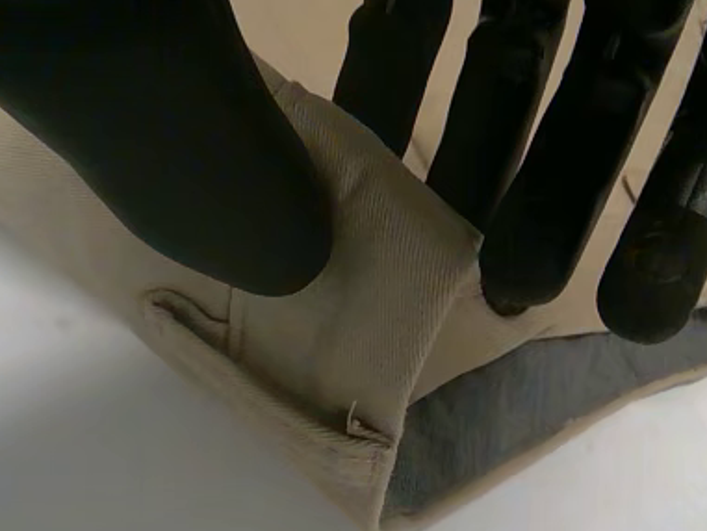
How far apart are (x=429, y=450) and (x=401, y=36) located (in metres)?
0.101

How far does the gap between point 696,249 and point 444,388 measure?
10.3 cm

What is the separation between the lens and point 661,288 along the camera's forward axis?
10.7cm

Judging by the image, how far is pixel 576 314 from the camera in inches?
9.14

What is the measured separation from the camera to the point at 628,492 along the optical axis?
0.686 ft

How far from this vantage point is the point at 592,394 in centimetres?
22.0

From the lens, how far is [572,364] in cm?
22.2

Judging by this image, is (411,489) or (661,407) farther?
(661,407)

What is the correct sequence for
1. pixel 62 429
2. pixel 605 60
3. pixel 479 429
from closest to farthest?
pixel 605 60 → pixel 62 429 → pixel 479 429

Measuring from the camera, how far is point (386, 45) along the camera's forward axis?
0.151m

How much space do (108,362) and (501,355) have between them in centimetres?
10.8

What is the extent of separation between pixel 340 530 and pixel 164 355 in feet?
0.186

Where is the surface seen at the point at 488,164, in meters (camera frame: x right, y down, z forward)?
(0.026, -0.019, 0.140)

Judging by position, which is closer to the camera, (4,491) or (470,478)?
(4,491)

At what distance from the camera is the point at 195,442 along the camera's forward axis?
0.536ft

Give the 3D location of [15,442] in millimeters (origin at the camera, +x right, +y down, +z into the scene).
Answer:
(-67, 36, 150)

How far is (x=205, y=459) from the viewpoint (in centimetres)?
16.2

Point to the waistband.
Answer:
(373, 309)
